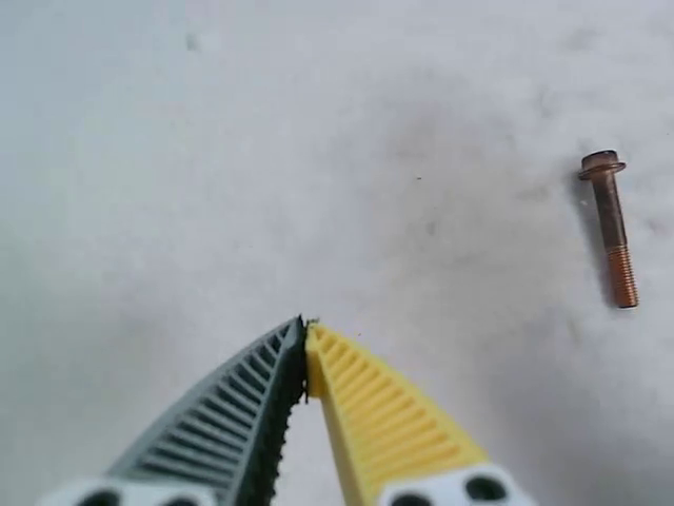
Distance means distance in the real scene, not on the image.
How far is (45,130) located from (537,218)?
0.968 ft

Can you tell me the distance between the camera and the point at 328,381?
110 mm

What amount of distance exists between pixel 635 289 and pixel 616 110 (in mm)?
96

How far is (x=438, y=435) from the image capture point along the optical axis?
90 mm

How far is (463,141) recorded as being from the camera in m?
0.260

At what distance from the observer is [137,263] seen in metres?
0.270

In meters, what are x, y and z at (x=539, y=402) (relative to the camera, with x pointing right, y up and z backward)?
(0.095, -0.069, -0.226)

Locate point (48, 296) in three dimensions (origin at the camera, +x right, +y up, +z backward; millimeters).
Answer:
(-164, -23, -270)

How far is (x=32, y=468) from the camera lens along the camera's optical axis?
25.2 cm

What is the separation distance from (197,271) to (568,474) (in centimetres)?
21.2

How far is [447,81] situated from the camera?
0.881ft

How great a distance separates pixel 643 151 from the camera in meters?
0.245

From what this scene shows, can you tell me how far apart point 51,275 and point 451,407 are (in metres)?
0.232

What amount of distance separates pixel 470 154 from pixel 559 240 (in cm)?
6.5

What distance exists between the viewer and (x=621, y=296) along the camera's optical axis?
22.9cm

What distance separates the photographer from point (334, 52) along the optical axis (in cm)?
28.3

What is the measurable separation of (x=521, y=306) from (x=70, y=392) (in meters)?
0.243

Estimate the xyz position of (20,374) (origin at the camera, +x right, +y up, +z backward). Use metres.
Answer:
(-0.176, -0.066, -0.263)
